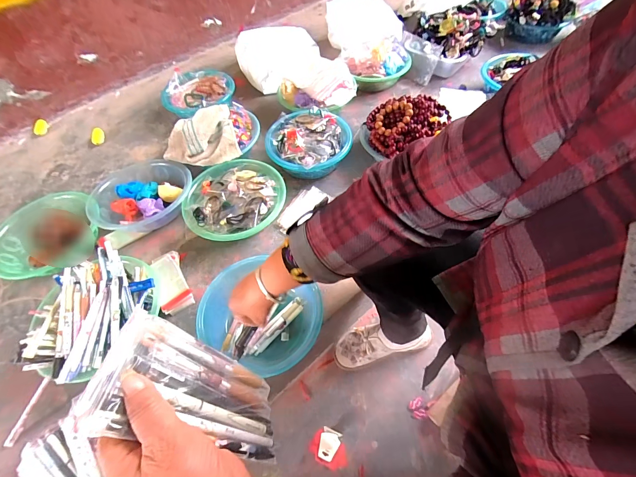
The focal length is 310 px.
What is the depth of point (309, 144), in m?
0.78
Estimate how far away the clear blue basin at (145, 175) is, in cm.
77.3
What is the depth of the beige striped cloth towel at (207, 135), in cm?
80.9
